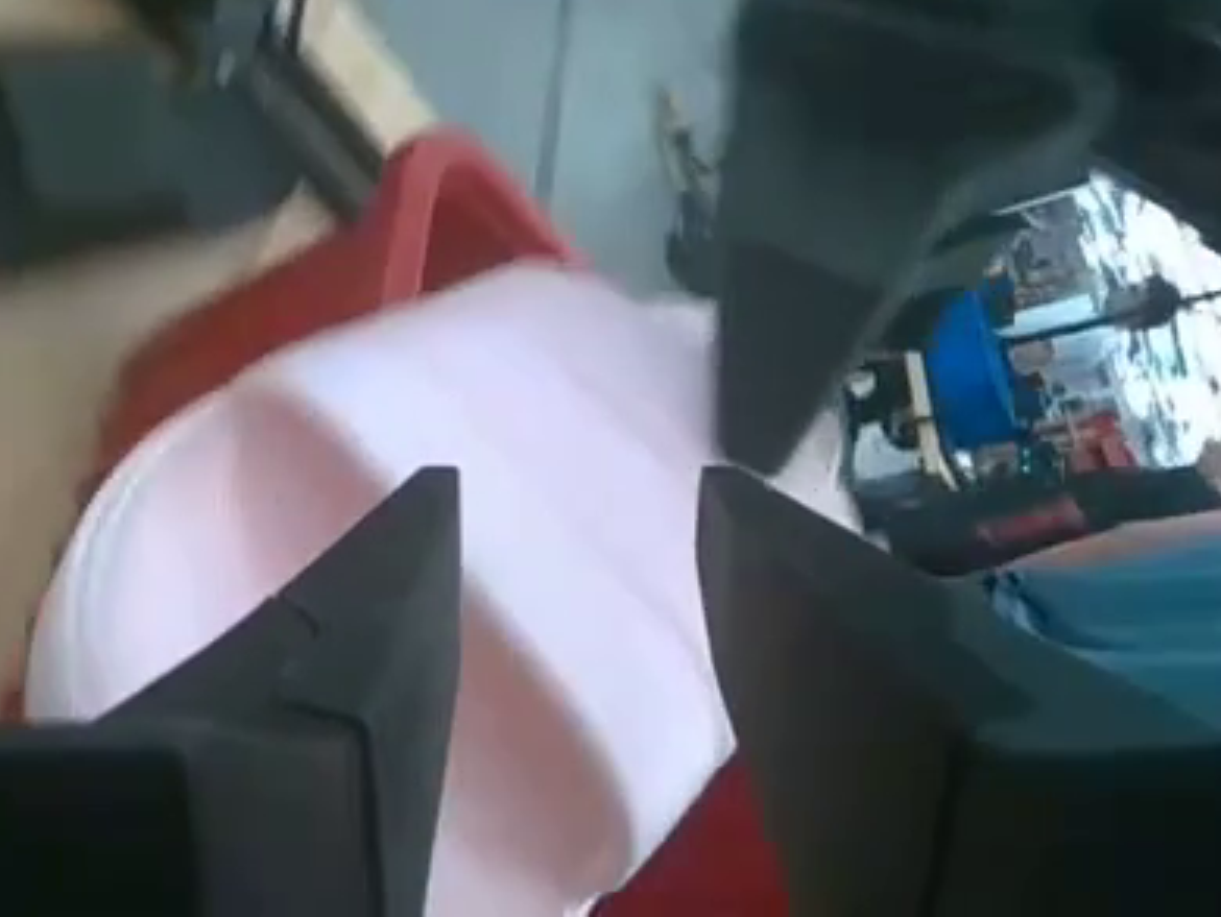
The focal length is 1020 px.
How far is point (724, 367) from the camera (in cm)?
18.3
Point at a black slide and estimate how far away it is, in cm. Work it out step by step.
Location: (29, 151)
Edge pixels: (65, 46), (69, 256)
Size in the image = sqrt((69 - 65)**2 + (256 - 46)**2) = 210 px
Actual size ~ 9.3 cm
Depth = focal length * actual size / size in the image = 1020 * 9.3 / 210 = 45.2 cm
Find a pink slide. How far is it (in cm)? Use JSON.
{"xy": [521, 380], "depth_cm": 18.2}
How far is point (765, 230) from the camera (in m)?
0.186
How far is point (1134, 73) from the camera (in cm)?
19.9
